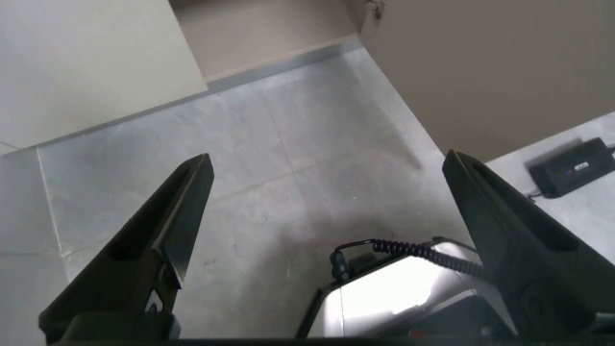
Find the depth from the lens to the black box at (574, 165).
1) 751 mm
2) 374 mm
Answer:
1)
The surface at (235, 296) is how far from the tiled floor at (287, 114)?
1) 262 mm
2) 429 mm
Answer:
2)
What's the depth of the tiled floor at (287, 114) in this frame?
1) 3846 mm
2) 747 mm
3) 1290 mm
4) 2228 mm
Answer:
2)
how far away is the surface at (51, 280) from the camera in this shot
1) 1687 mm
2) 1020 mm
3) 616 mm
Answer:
3)
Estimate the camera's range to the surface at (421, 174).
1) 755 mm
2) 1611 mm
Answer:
1)
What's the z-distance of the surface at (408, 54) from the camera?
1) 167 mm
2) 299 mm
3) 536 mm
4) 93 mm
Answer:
3)
